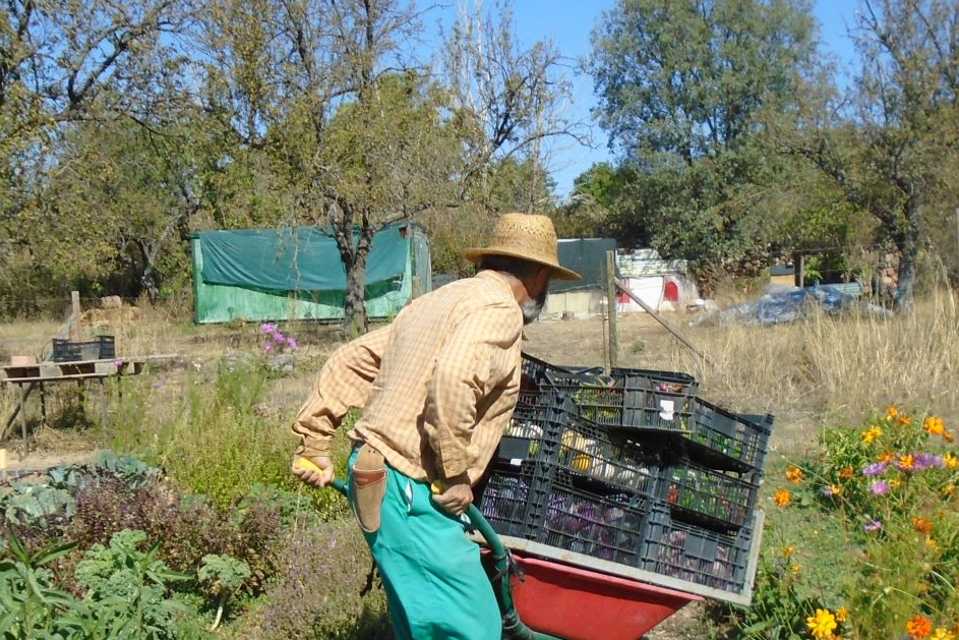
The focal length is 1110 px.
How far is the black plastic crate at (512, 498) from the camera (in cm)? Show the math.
Edges: (499, 456), (499, 534)
Actual size ≈ 23.3 cm
Apparent size = 534 - 456 = 78 px
Distance from the camera = focal length * actual size / apparent size = 1110 * 23.3 / 78 = 331.6 cm
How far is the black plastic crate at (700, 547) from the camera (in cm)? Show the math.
Edges: (640, 554), (755, 554)
Actual size ≈ 35.7 cm
Apparent size = 755 - 640 = 115 px
Distance from the camera = focal length * actual size / apparent size = 1110 * 35.7 / 115 = 344.6 cm
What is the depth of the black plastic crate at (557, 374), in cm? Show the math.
Edges: (521, 374), (609, 378)
Actual size ≈ 29.3 cm
Apparent size = sqrt((609 - 521)^2 + (378 - 374)^2) = 88 px
Distance from the camera = focal length * actual size / apparent size = 1110 * 29.3 / 88 = 369.6 cm
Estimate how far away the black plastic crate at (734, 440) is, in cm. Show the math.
Edges: (685, 418), (769, 440)
Actual size ≈ 27.8 cm
Apparent size = sqrt((769 - 685)^2 + (440 - 418)^2) = 87 px
Distance from the camera = focal length * actual size / apparent size = 1110 * 27.8 / 87 = 354.7 cm
